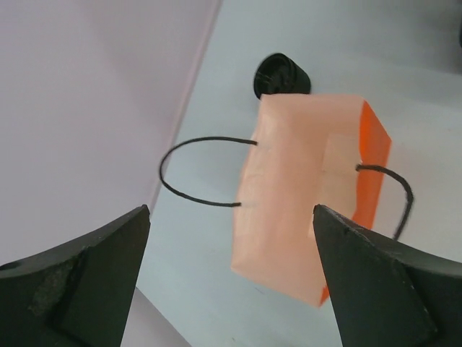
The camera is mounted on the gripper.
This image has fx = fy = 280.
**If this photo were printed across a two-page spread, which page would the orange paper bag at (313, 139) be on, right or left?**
right

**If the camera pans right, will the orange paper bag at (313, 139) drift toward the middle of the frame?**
yes

